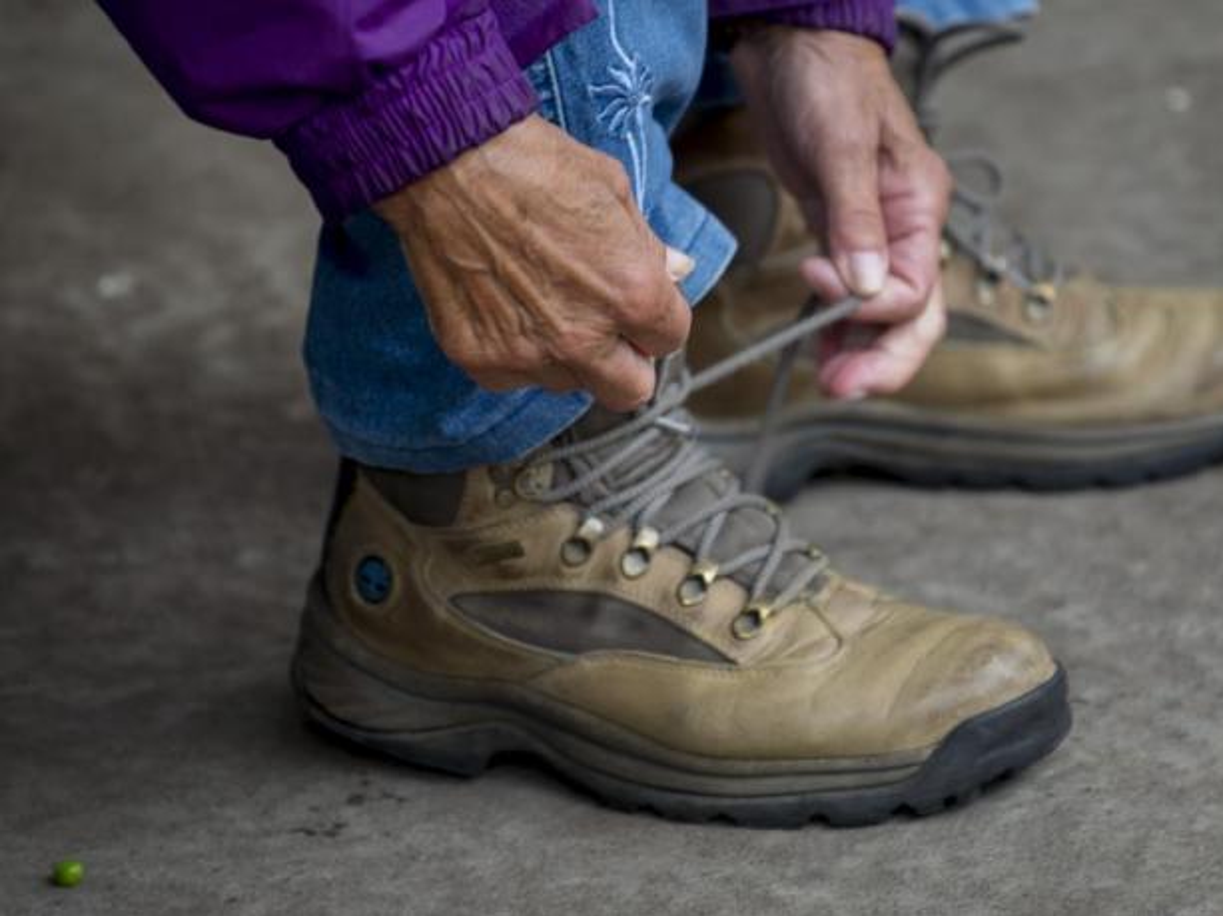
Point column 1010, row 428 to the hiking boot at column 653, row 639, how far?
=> 31 centimetres
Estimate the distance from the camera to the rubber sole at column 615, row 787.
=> 140 centimetres
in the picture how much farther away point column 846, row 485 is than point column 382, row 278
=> 35 centimetres
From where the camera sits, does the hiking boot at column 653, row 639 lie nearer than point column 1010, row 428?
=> Yes
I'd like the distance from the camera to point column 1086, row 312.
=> 169 centimetres
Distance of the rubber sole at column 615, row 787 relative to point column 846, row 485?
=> 32 centimetres
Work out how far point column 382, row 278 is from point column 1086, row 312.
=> 44 centimetres
